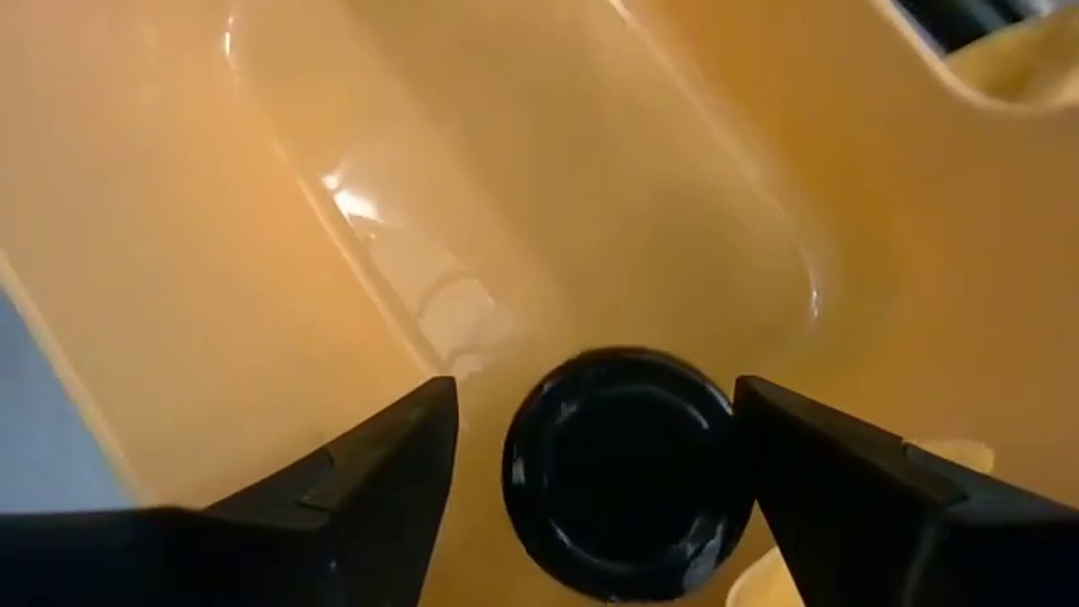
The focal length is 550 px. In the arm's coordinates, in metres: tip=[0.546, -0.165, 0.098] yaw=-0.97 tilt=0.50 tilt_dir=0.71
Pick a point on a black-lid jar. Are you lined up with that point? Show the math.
Black-lid jar: pixel (622, 469)
Spot straight below the gripper: (605, 396)
Gap right in the image ≈ 0.003 m
Gap up in the image ≈ -0.012 m
Image right, in the arm's axes = (cos(yaw), sin(yaw)) = (cos(-0.97), sin(-0.97)) = (0.565, -0.825)
Image up, in the arm's axes = (-sin(yaw), cos(yaw)) = (0.825, 0.565)
Move = gap right × image right + gap up × image up = 0.003 × (0.565, -0.825) + (-0.012) × (0.825, 0.565) = (-0.008, -0.009) m
New position = tip + move = (0.546, -0.165) + (-0.008, -0.009) = (0.538, -0.174) m
Length of the move = √((-0.008)² + (-0.009)²) = 0.012 m
Lined up (within 0.02 m)? 0.012 < 0.02, so yes
